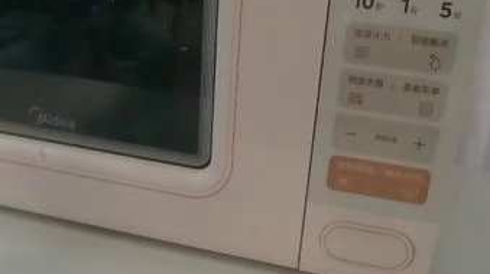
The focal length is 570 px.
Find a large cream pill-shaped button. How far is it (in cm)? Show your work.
Pixel: (367, 247)
Edges: (321, 238), (412, 254)
Apparent size = sqrt((412 - 321)^2 + (254 - 238)^2) = 92 px
Actual size: about 5.6 cm
Distance from the camera = focal length * actual size / apparent size = 570 * 5.6 / 92 = 34.7 cm
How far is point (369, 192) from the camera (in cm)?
33.6
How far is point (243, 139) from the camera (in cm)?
34.7
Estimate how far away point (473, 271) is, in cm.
40.6
